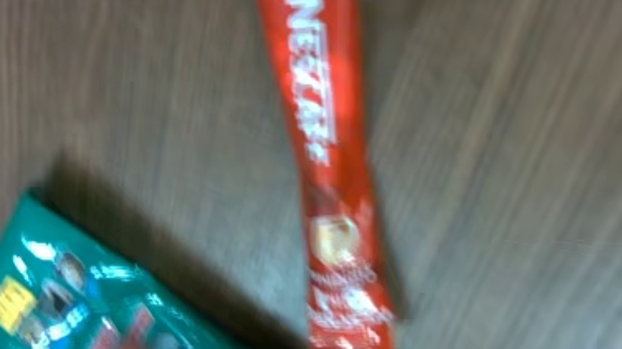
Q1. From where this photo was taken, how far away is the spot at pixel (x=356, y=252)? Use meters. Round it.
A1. I'd estimate 0.17 meters.

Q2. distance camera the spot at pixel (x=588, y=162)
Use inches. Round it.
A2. I'd estimate 6 inches.

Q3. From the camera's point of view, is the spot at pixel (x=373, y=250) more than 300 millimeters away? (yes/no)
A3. no

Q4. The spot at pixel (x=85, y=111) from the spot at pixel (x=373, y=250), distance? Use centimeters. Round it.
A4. Estimated: 11 centimeters.

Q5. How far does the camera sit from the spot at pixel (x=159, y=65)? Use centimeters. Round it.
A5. Approximately 18 centimeters.

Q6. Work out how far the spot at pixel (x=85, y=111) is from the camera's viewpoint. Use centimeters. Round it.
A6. Roughly 20 centimeters.

